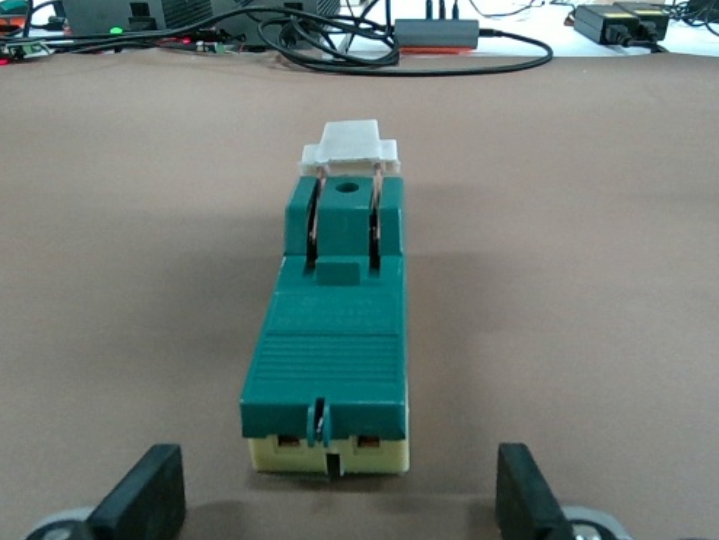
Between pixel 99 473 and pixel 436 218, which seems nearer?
pixel 99 473

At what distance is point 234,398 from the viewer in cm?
18.4

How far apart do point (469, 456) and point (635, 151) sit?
0.893 ft

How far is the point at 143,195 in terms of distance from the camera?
318 millimetres

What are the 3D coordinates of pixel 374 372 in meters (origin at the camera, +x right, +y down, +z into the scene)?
(0.004, 0.028, 0.151)

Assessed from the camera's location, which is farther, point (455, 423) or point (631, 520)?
point (455, 423)

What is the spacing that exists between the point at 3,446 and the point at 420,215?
197 millimetres

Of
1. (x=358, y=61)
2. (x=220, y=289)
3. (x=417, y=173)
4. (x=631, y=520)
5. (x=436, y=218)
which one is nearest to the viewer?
(x=631, y=520)

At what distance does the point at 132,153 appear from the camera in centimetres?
37.3

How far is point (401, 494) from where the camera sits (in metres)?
0.150

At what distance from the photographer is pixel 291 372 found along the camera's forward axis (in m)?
0.153

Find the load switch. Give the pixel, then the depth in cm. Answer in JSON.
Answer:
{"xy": [331, 338], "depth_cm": 16.3}

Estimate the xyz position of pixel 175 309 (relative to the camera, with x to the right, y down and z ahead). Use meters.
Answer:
(-0.073, 0.016, 0.227)

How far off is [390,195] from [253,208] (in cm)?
11.8

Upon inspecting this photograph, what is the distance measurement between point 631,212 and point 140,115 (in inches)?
14.15

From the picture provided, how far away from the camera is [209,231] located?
28.0 cm

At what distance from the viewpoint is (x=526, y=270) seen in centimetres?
24.0

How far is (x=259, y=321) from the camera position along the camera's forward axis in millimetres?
218
